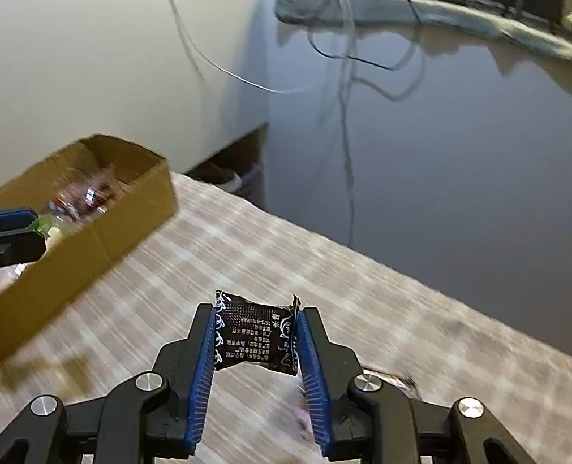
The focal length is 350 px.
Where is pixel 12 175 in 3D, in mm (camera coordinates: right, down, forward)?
(-369, -77, 362)

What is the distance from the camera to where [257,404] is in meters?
0.213

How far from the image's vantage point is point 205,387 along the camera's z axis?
0.280ft

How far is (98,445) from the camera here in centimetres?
5.2

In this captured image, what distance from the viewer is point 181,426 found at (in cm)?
6.6

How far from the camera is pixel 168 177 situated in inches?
12.93

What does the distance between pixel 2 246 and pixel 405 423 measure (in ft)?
0.617

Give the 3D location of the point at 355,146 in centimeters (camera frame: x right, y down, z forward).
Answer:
(14.7, -17.8, 70.5)

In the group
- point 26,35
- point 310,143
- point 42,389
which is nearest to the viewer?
point 42,389

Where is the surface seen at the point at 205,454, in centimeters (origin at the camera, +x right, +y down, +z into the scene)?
(-4.8, 14.2, 18.5)

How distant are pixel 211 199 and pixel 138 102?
267mm

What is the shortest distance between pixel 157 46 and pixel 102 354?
470mm

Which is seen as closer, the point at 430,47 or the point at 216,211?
the point at 216,211

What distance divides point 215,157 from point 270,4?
1.262 ft

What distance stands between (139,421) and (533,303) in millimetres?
808

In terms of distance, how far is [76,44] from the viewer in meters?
0.363

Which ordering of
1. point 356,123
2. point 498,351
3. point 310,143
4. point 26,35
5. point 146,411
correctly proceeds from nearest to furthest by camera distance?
point 146,411
point 498,351
point 26,35
point 356,123
point 310,143

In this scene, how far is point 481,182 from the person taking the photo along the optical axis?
0.573 metres

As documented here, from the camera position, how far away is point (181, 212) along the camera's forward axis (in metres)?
0.357

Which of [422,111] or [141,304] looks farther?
[422,111]

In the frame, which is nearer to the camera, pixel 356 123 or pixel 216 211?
pixel 216 211

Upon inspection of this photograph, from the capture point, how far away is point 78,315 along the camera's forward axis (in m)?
0.258

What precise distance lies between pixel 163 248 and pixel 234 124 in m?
0.467
